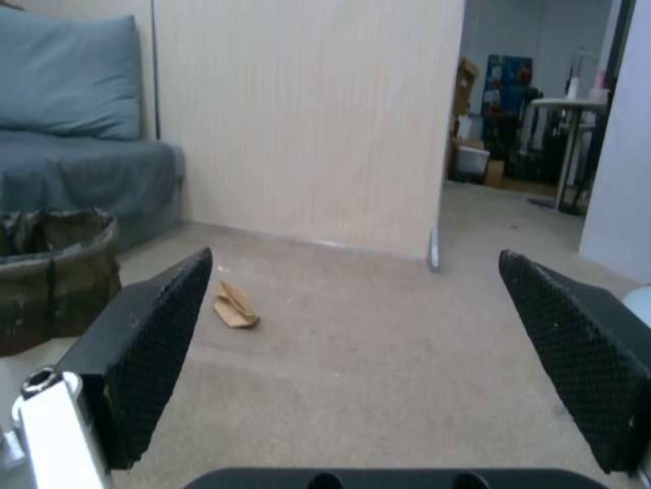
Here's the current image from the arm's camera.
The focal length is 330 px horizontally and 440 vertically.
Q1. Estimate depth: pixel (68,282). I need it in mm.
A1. 484 millimetres

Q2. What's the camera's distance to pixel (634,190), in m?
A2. 1.656 metres

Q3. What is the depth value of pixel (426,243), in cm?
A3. 159.9 centimetres

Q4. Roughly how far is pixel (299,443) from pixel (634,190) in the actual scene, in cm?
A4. 198.8 centimetres

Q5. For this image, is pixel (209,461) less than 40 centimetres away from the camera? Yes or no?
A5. No

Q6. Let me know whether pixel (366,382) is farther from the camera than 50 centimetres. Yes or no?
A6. Yes

